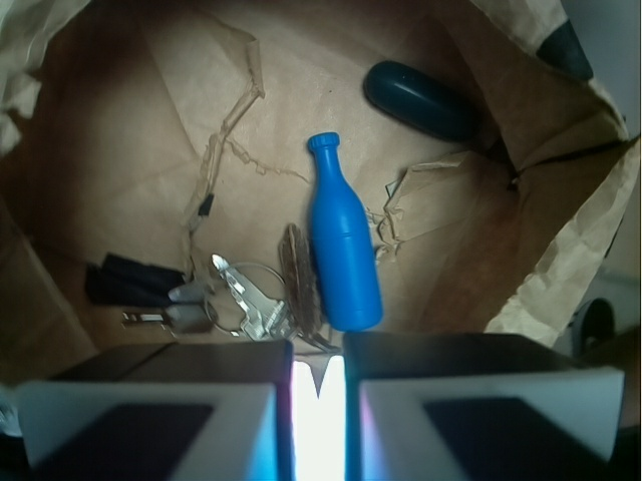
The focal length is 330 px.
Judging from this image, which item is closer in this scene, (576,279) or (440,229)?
(576,279)

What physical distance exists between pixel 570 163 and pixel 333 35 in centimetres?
13.5

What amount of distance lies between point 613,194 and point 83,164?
242 mm

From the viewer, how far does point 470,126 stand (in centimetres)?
18.5

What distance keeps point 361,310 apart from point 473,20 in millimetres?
149

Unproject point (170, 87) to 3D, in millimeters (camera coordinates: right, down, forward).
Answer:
(-72, -84, 172)

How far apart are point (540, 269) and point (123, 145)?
8.03 inches

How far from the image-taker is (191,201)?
0.19 m

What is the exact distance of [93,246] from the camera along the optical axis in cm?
18.2

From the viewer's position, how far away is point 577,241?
11.5 cm

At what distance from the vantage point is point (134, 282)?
0.620 feet

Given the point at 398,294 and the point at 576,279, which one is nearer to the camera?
the point at 576,279

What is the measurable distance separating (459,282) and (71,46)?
0.26m

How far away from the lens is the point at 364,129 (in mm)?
195

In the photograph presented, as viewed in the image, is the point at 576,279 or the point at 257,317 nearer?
the point at 576,279

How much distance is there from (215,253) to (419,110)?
14.1cm

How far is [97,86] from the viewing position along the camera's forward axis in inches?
6.53

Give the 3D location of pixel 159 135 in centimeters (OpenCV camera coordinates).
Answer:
(-7.9, -6.0, 17.6)

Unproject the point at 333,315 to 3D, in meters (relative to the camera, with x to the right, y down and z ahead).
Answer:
(0.017, 0.041, 0.193)

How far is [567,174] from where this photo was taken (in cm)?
12.9

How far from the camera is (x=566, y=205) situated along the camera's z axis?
0.12 metres
